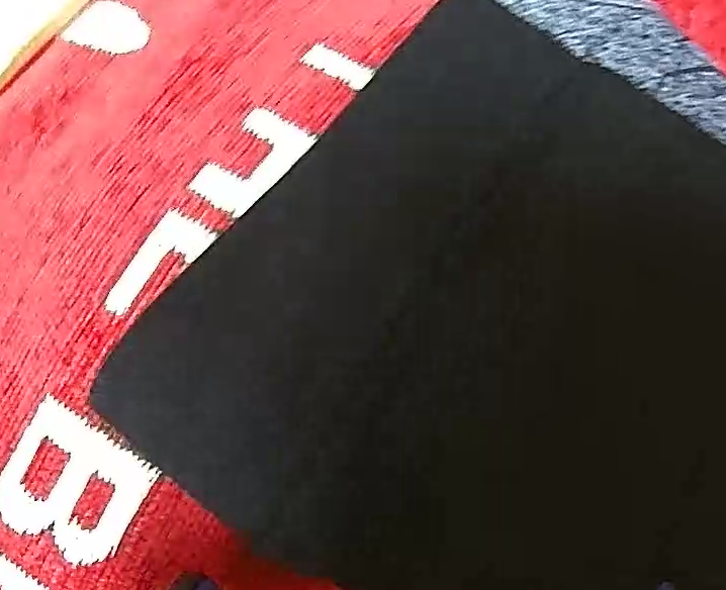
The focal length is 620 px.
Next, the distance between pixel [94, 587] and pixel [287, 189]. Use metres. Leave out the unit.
0.125

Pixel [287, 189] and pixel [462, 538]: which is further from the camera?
pixel [287, 189]

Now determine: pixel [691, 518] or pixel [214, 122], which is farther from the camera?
pixel [214, 122]

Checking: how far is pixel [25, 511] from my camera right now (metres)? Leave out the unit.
0.155

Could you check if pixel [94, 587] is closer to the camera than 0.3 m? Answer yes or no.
yes

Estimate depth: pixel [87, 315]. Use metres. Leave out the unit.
0.172

